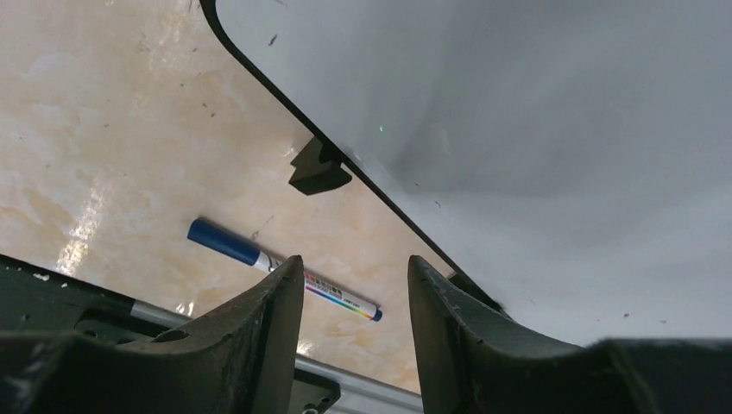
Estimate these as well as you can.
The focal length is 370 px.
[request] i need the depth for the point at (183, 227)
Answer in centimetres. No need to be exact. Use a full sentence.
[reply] The point at (183, 227) sits 21 centimetres from the camera.
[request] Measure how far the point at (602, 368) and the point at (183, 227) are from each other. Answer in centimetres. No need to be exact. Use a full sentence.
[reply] The distance separating the point at (602, 368) and the point at (183, 227) is roughly 22 centimetres.
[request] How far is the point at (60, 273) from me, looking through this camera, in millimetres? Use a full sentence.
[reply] The distance from the camera to the point at (60, 273) is 222 millimetres.
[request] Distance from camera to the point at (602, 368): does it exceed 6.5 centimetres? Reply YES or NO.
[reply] NO
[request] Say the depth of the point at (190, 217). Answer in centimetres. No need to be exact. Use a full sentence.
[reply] From the lens, the point at (190, 217) is about 21 centimetres away.
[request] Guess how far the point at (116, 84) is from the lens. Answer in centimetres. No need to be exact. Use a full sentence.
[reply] The estimated depth of the point at (116, 84) from the camera is 17 centimetres.
